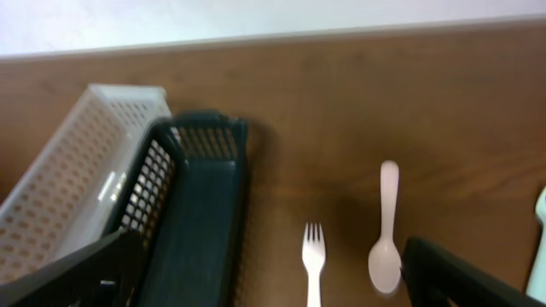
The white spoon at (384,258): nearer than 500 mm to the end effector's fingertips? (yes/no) Yes.
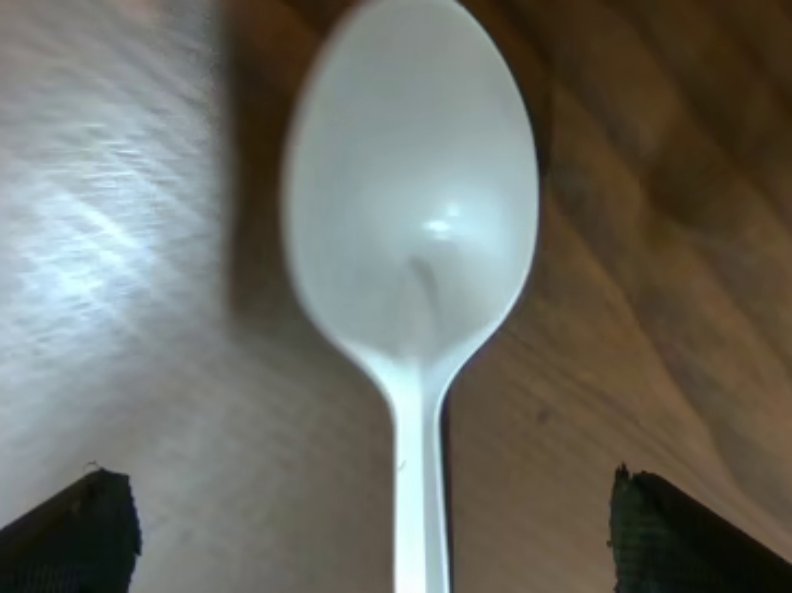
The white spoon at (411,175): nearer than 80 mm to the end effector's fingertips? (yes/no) Yes.
